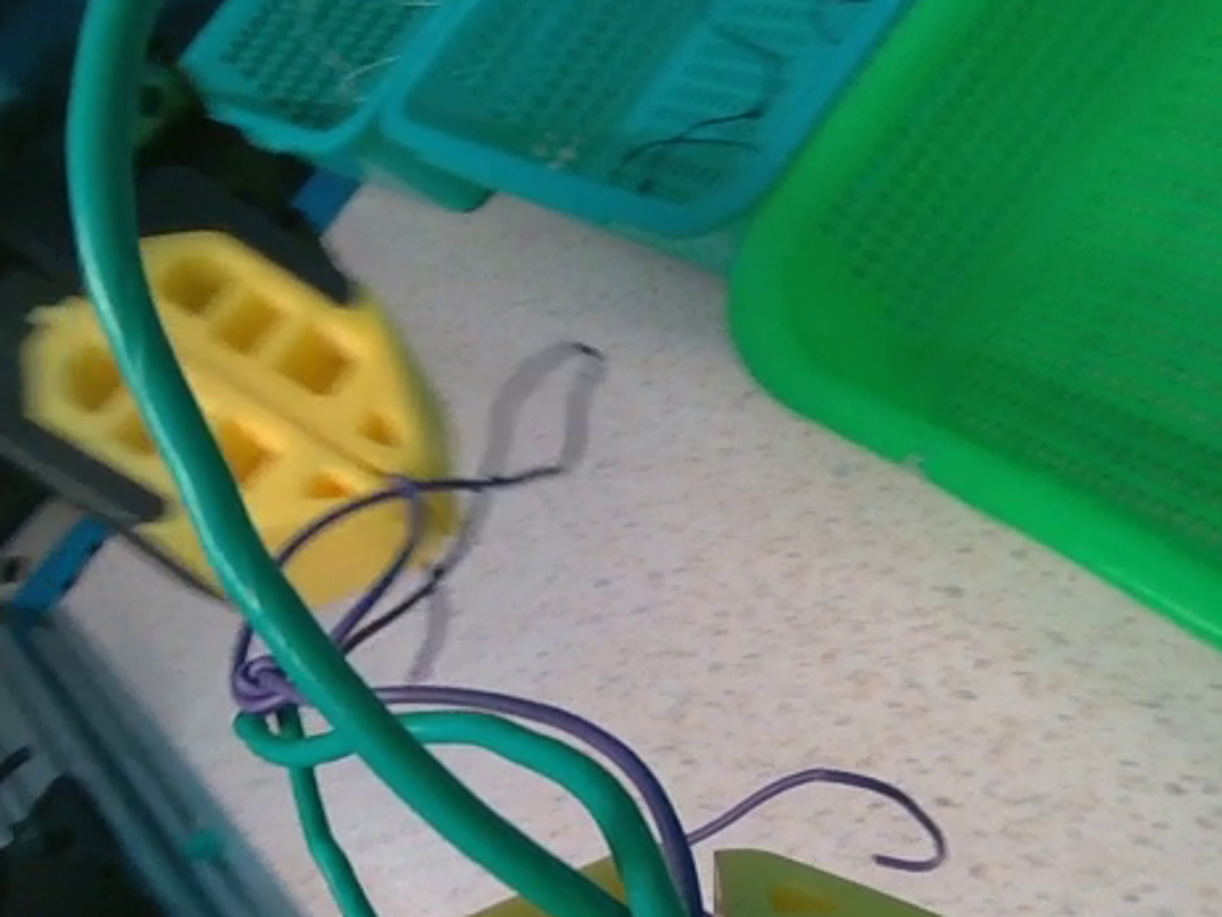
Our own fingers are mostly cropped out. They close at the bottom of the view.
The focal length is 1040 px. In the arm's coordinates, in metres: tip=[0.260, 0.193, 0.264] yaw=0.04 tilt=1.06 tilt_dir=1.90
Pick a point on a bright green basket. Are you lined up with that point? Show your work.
Bright green basket: at (1146, 251)
Spot straight below the gripper: (706, 897)
Offset right in the image ≈ 0.064 m
Offset up in the image ≈ 0.261 m
Image right, in the arm's axes = (cos(yaw), sin(yaw)) = (cos(0.04), sin(0.04)) = (0.999, 0.040)
Image up, in the arm's axes = (-sin(yaw), cos(yaw)) = (-0.040, 0.999)
Move = offset right × image right + offset up × image up = 0.064 × (0.999, 0.040) + 0.261 × (-0.040, 0.999) = (0.053, 0.263) m
Goal = tip + move = (0.260, 0.193) + (0.053, 0.263) = (0.313, 0.456) m
Length of the move = √(0.053² + 0.263²) = 0.268 m
Lined up (within 0.02 m)? 0.268 ≥ 0.02, so no
